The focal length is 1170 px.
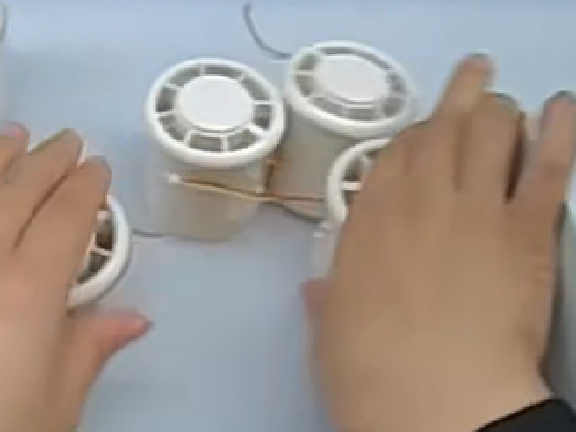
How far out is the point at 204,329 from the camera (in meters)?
0.481

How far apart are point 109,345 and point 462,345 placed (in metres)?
0.121

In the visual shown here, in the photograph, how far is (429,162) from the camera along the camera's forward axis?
1.369 feet

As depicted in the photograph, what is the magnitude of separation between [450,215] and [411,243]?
0.017m

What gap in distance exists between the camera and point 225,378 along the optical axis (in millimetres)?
478

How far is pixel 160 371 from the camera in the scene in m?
0.475

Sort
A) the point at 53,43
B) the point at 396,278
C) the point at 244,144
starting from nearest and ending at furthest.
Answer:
the point at 396,278 < the point at 244,144 < the point at 53,43

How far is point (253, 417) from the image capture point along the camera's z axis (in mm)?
475

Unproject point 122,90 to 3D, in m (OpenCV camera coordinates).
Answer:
(-0.073, -0.055, 0.512)

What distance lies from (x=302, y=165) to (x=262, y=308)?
2.43 inches

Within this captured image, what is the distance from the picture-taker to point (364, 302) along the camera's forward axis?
388mm

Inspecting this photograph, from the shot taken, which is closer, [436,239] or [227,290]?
[436,239]

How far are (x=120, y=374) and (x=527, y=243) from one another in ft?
0.575

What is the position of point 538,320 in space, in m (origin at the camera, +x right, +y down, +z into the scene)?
(0.080, 0.034, 0.387)

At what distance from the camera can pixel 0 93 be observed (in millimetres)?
514

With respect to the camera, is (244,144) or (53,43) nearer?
(244,144)

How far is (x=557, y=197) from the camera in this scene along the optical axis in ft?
1.289

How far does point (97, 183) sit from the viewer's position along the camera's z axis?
41.0cm

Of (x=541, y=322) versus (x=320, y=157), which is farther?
(x=320, y=157)

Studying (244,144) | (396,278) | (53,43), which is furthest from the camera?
(53,43)

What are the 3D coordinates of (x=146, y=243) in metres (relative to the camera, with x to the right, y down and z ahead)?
(-0.059, 0.011, 0.488)

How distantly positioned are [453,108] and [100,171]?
0.426 ft

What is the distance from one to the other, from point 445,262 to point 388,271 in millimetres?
19
